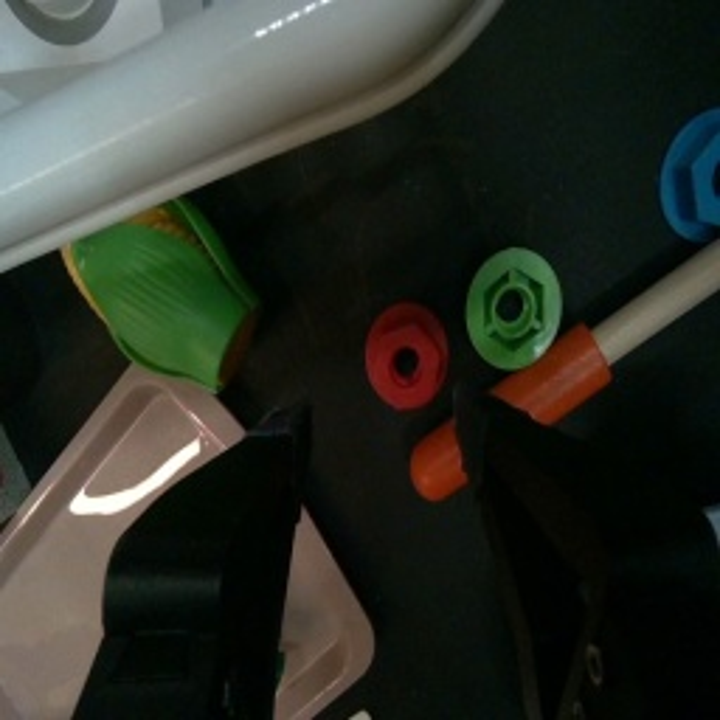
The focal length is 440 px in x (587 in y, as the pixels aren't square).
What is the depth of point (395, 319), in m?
0.177
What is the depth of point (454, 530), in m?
0.202
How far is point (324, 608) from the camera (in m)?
0.214
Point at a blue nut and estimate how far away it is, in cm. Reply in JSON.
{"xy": [696, 178], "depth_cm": 15.2}
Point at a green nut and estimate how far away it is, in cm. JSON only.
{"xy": [516, 296], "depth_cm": 17.0}
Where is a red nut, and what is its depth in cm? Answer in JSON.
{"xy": [406, 358], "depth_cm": 18.4}
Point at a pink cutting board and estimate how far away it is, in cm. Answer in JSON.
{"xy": [71, 586], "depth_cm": 23.1}
